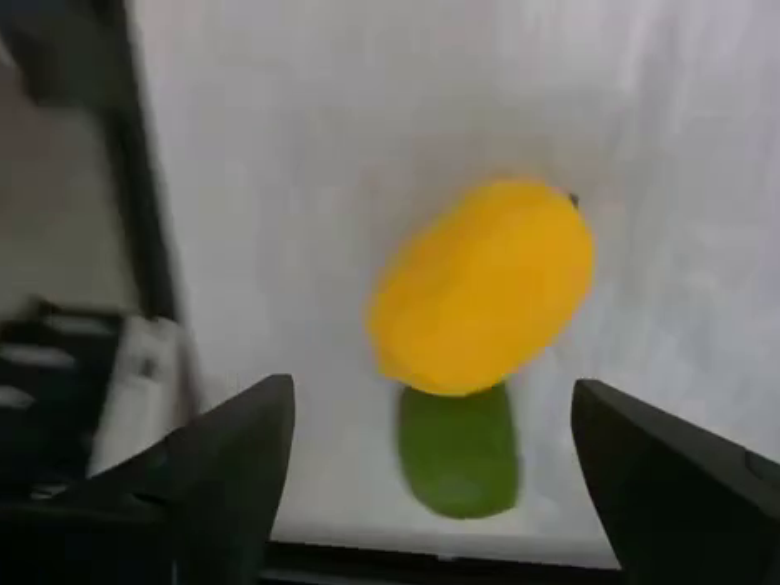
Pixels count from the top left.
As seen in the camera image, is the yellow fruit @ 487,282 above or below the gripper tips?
Above.

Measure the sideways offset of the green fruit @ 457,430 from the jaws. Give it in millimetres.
10mm right.

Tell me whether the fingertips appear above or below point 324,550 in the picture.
Above.

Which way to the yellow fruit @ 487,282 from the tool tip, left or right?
Right.

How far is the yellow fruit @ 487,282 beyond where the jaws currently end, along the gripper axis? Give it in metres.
Roughly 0.033m.

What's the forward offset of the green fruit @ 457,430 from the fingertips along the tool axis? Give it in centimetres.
Roughly 4.5cm.

